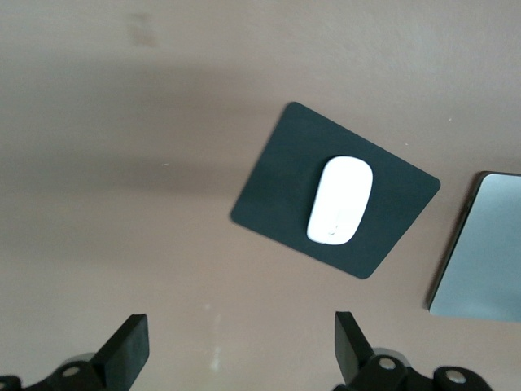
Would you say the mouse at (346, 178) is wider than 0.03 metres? Yes.
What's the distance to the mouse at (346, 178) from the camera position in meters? I'd say 0.358 metres.
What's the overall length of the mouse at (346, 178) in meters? Best guess, 0.113 metres.
